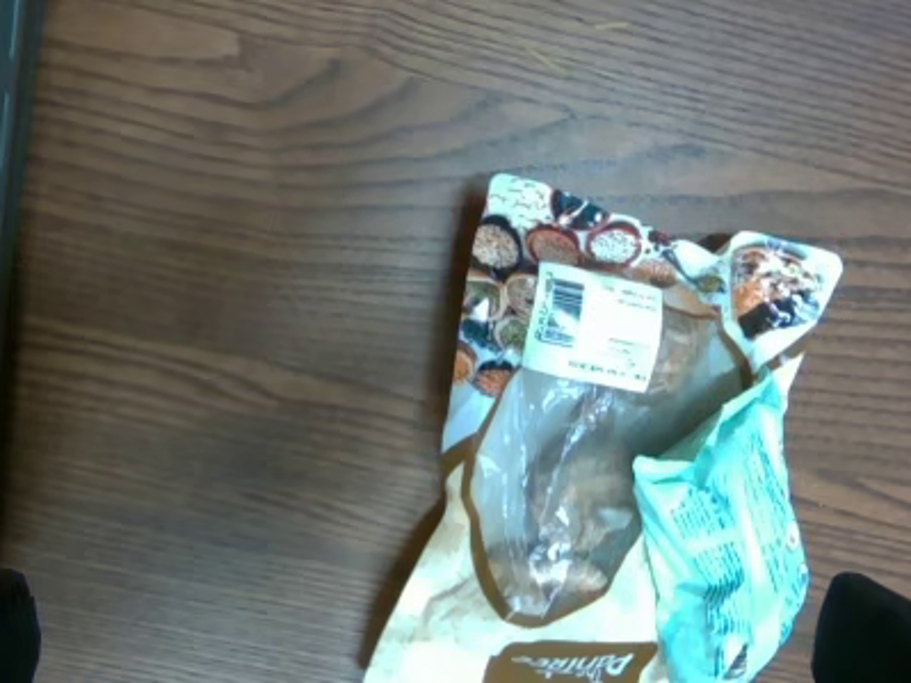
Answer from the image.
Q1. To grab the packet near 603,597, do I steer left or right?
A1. right

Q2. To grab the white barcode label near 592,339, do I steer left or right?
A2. right

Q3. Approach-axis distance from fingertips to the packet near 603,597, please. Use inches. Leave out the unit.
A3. 5.9

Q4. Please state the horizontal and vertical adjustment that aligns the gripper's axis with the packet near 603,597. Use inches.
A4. right 2.9; down 5.7

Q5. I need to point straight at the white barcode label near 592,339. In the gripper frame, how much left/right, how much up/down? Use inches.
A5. right 2.6; down 1.7

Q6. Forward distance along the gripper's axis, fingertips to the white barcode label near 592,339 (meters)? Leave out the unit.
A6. 0.178

